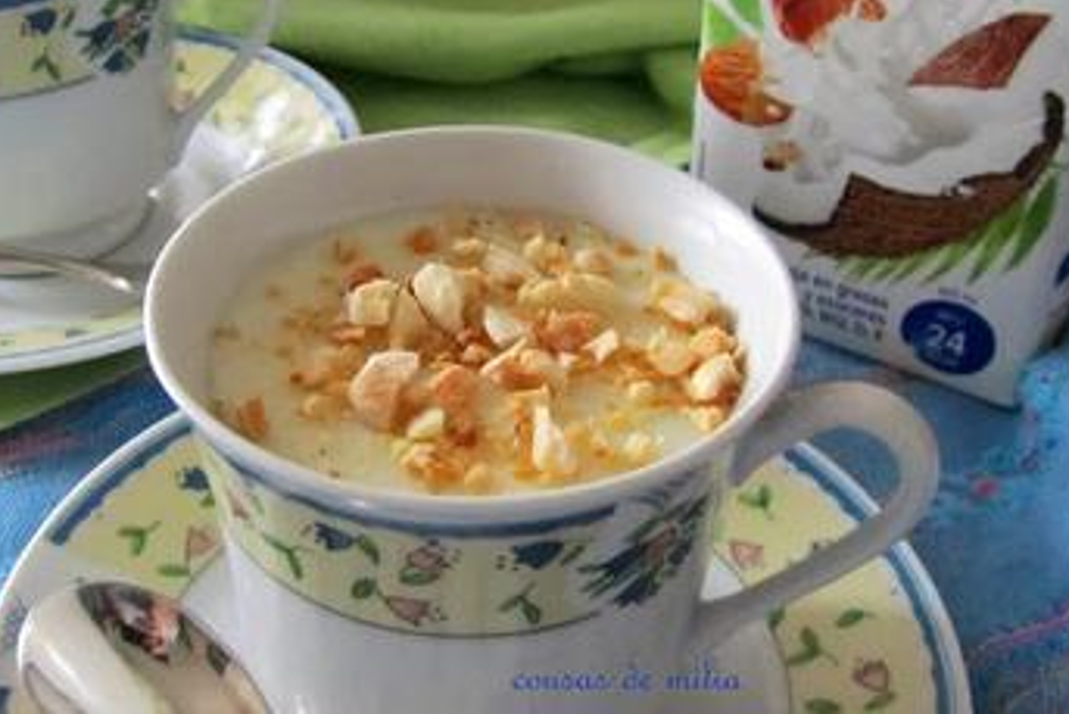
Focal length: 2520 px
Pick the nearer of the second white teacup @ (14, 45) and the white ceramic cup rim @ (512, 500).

Closer: the white ceramic cup rim

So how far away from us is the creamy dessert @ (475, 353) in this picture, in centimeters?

I'd say 38.6 centimeters.

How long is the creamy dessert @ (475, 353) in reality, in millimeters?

Somewhere around 81 millimeters.

